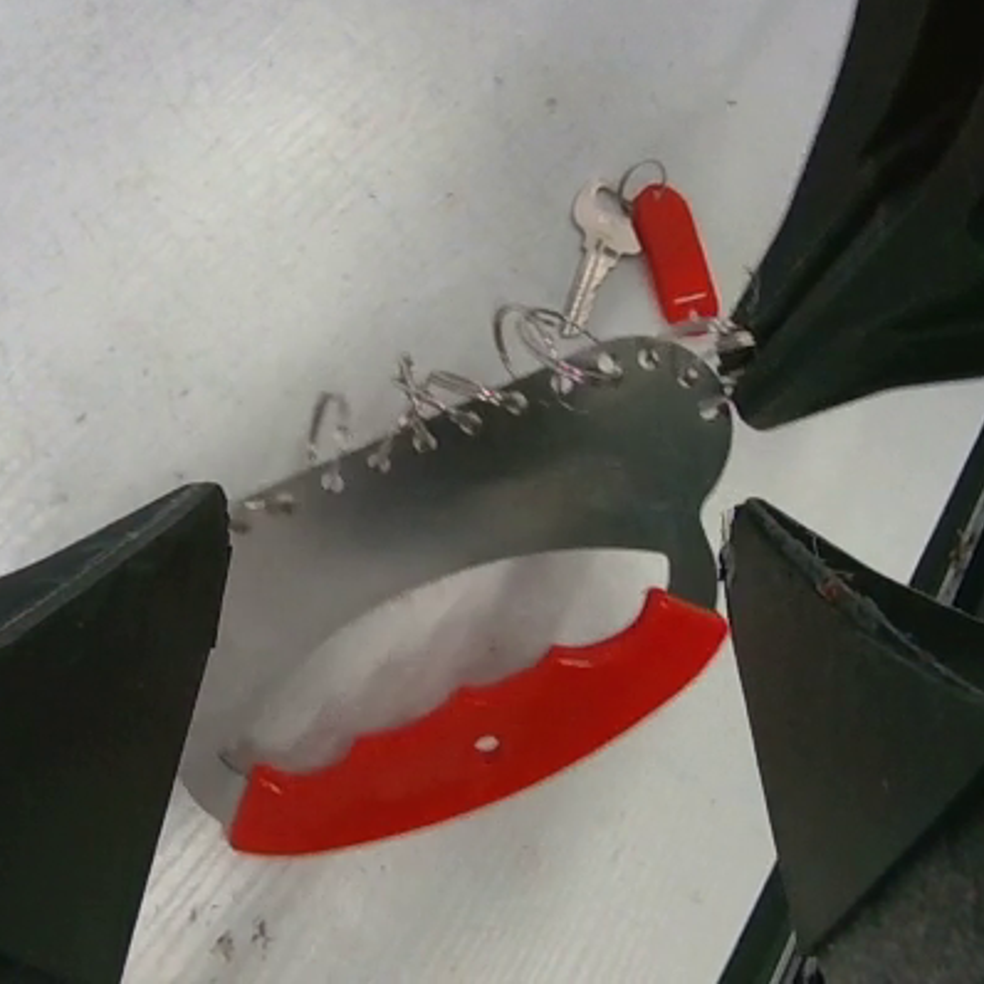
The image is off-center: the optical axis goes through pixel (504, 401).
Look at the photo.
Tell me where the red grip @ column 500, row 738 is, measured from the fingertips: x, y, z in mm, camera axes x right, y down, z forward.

(4, 58, 67)

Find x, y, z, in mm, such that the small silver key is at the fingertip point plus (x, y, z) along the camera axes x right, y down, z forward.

(37, -65, 142)

